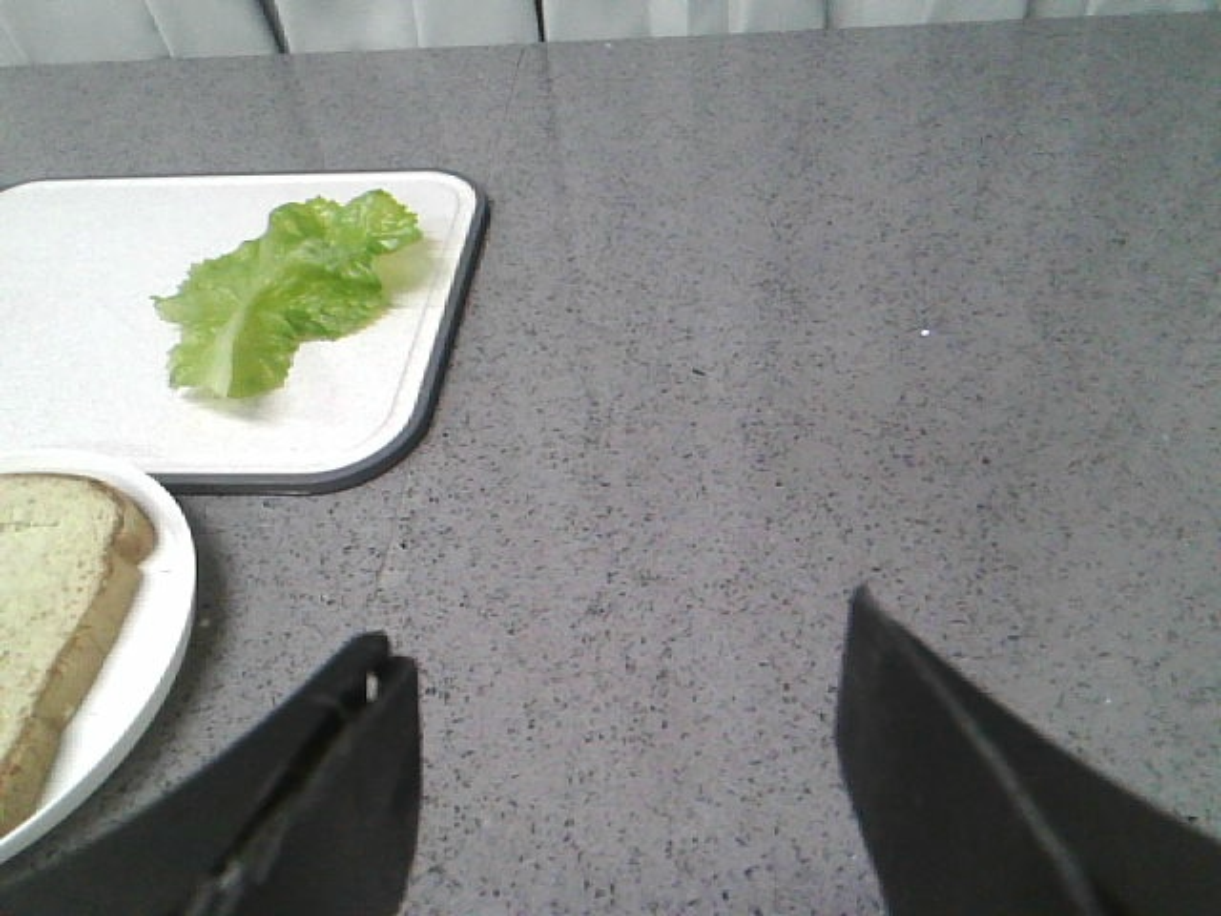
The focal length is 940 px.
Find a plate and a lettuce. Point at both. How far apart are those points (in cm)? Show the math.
Plate: at (142, 666), depth ≈ 32.7 cm
Lettuce: at (298, 285), depth ≈ 45.5 cm
Difference across the image ≈ 15.3 cm
Depth difference = 45.5 - 32.7 = 12.8 cm
Total distance = √(difference across the image² + depth difference²) = √(15.3² + 12.8²) = 19.9 cm
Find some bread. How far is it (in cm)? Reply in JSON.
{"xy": [79, 539], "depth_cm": 34.9}
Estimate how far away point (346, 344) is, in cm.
44.6
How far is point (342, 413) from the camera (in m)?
0.413
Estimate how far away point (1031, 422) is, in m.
0.388
